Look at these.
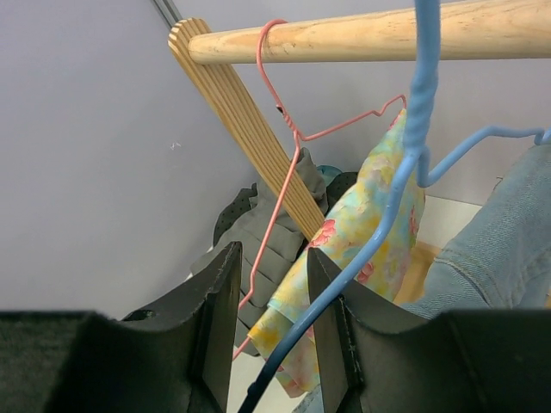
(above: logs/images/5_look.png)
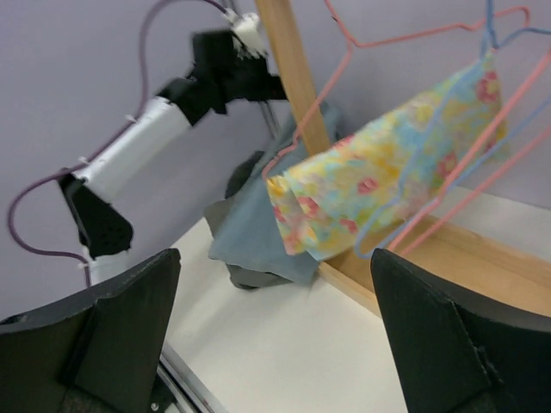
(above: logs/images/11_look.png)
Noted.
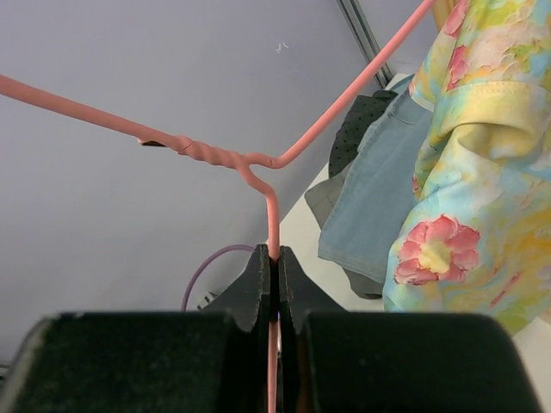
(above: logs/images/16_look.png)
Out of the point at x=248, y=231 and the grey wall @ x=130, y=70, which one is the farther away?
point at x=248, y=231
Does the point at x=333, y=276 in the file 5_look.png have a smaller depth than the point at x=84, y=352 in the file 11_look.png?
no
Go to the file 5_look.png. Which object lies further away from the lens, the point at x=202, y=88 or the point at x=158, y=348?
point at x=202, y=88
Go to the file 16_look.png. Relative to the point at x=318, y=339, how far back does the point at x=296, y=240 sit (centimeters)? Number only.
74.8
